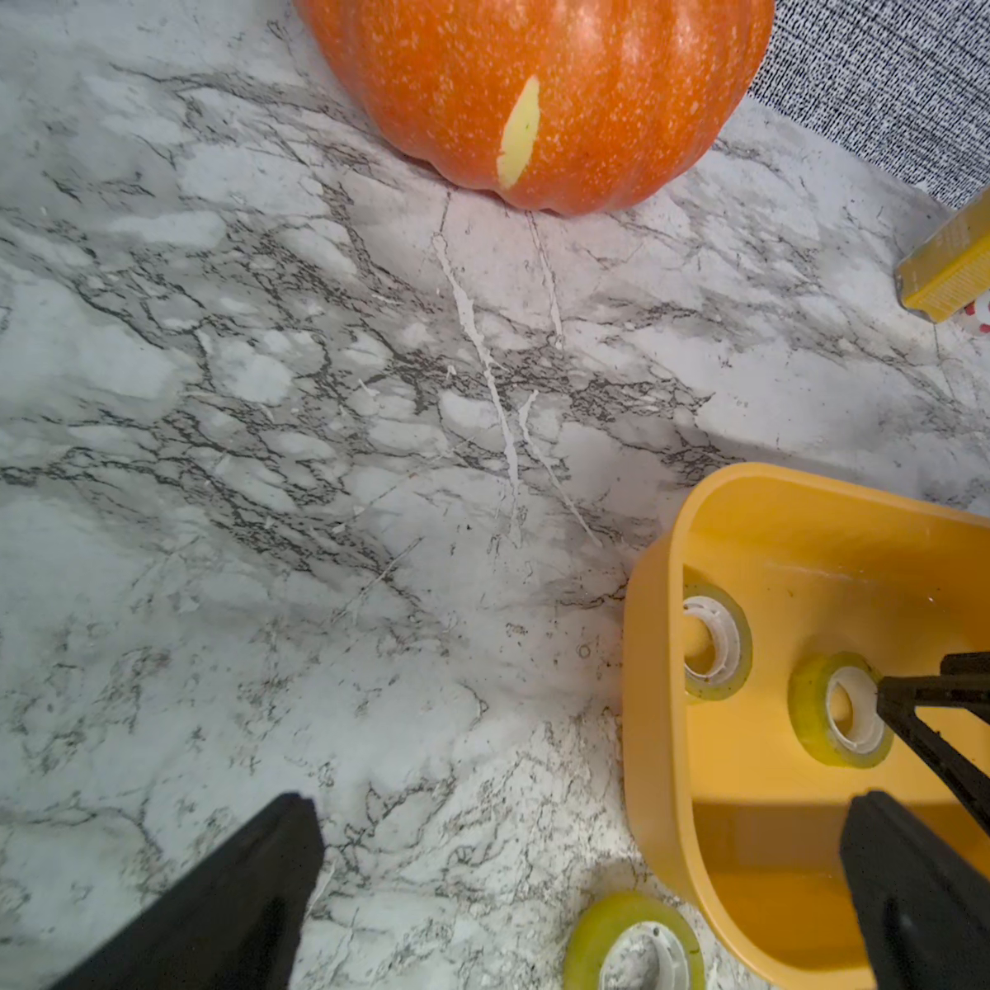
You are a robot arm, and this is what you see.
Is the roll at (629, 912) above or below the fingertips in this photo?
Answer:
below
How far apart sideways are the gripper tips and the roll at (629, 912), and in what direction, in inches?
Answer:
right by 0.8 in
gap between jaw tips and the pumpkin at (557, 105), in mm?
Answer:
229 mm
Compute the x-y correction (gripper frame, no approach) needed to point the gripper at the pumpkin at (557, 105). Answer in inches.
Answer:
left by 0.2 in, up by 4.7 in
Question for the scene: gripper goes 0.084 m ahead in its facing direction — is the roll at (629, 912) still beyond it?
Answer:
no
